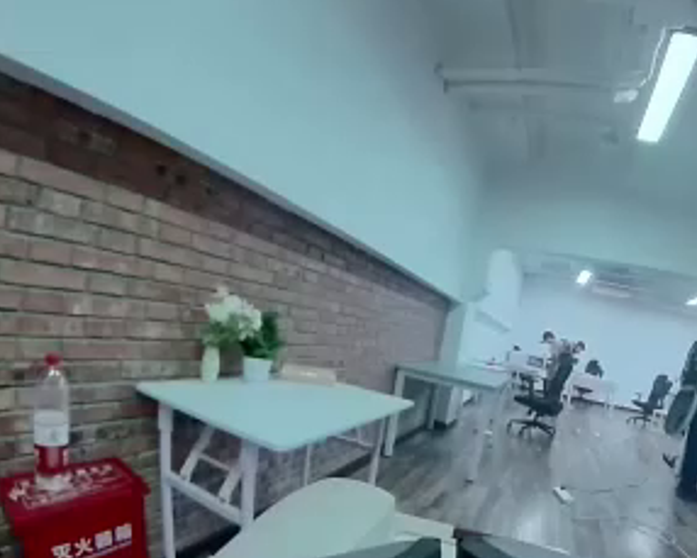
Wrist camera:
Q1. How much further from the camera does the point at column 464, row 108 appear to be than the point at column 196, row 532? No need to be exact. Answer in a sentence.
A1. Relative to the camera, the point at column 464, row 108 is deeper than the point at column 196, row 532 by 1.7 meters.

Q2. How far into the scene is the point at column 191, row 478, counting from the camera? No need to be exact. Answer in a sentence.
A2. The point at column 191, row 478 appears at a camera distance of 1.2 meters.

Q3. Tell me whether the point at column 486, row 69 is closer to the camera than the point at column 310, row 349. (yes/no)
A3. No

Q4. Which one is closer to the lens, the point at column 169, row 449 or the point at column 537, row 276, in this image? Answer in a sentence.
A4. Of the point at column 169, row 449 and the point at column 537, row 276, nearest the camera position is the point at column 169, row 449.

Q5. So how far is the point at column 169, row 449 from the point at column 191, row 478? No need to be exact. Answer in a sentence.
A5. As the crow flies, the point at column 169, row 449 to the point at column 191, row 478 is 0.3 meters.

